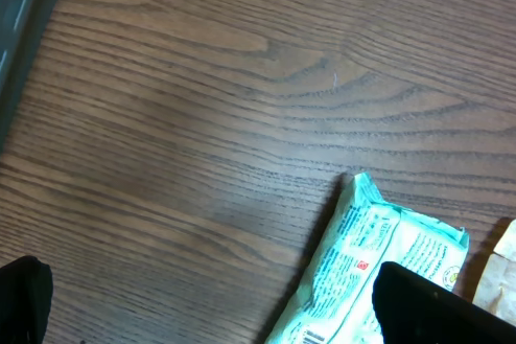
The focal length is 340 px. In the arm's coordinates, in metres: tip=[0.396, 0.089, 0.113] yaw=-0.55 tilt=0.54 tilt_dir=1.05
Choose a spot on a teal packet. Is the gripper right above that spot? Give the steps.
Teal packet: at (378, 233)
Going straight down, the gripper lands at: (209, 226)
Error right in the picture ≈ 0.090 m
Error up in the picture ≈ 0.000 m
Picture right, in the arm's axes = (cos(yaw), sin(yaw)) = (cos(-0.55), sin(-0.55)) = (0.853, -0.523)
Picture up, in the arm's axes = (-sin(yaw), cos(yaw)) = (0.523, 0.853)
Move = error right · picture right + error up · picture up = 0.090 · (0.853, -0.523) + 0.000 · (0.523, 0.853) = (0.077, -0.047) m
Goal = tip + move = (0.396, 0.089) + (0.077, -0.047) = (0.473, 0.042) m
Distance to move = √(0.077² + (-0.047)²) = 0.090 m
Lined up (within 0.02 m)? 0.090 ≥ 0.02, so no
